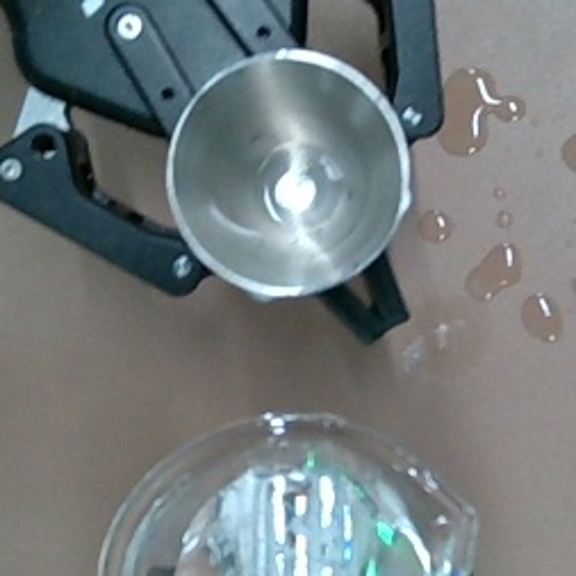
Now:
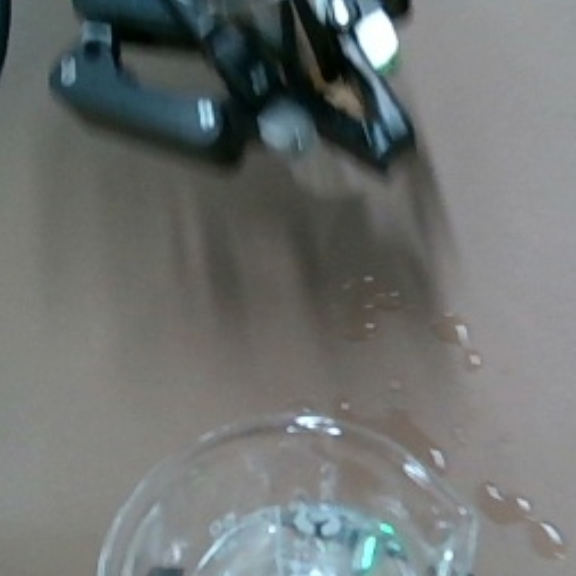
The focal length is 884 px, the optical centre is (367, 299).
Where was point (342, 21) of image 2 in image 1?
moved
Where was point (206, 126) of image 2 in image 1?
moved
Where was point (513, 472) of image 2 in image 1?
out of view
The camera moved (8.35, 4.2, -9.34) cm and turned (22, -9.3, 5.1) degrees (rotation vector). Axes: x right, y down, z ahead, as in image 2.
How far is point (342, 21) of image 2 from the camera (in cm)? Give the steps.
Same point in image 1: it moved, so can't triangulate
Depth by eye ≈ 24.6 cm
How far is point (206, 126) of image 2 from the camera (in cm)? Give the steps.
Same point in image 1: it moved, so can't triangulate
Depth by eye ≈ 24.5 cm
